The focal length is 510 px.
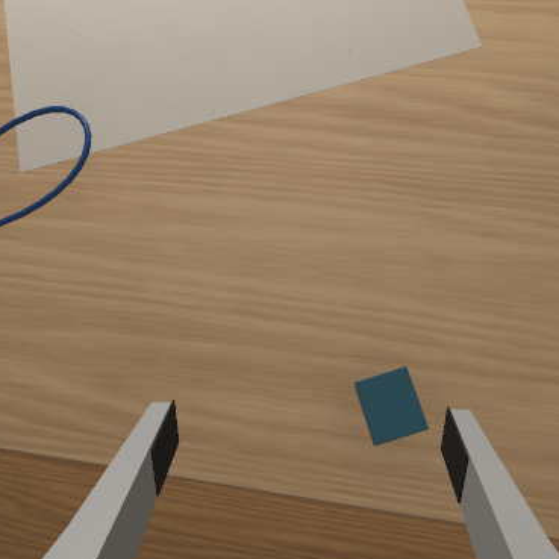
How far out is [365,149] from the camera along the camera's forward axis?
1.324 ft

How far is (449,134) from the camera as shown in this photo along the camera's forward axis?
39.6 centimetres

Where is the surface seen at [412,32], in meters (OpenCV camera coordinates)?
(0.112, -0.205, 0.429)

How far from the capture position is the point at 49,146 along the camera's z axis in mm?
449

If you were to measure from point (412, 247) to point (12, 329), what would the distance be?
0.310m

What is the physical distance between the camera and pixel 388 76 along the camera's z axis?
1.378 feet

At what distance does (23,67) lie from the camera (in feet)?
1.572

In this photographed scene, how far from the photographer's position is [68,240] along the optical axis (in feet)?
1.377

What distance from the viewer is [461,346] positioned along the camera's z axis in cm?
34.7

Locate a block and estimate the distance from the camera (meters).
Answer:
[390, 406], 0.300 meters

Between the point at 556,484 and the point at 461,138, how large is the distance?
0.257 metres

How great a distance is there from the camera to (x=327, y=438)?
342mm

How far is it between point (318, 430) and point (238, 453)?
5.8cm

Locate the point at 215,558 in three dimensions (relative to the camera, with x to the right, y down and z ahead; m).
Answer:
(-0.126, 0.559, 1.009)
